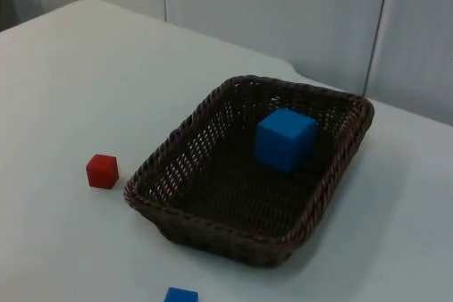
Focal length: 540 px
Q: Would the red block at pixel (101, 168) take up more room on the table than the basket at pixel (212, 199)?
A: no
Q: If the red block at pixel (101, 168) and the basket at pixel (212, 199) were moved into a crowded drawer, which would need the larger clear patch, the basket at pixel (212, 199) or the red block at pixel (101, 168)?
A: the basket
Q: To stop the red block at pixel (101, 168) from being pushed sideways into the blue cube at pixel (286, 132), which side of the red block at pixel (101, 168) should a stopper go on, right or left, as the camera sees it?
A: right
